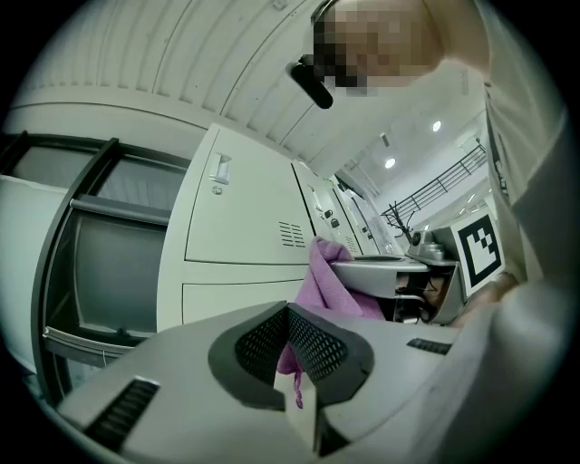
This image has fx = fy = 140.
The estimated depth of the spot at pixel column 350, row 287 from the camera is 5.1 inches.
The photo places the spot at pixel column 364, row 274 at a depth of 4.7 inches.
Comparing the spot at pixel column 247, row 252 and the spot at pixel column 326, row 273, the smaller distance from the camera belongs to the spot at pixel column 326, row 273.
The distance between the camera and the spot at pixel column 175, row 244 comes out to 6.0 inches.
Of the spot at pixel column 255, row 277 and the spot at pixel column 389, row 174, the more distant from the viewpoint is the spot at pixel column 389, row 174.
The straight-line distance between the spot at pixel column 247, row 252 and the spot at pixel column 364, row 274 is 6.9 inches.
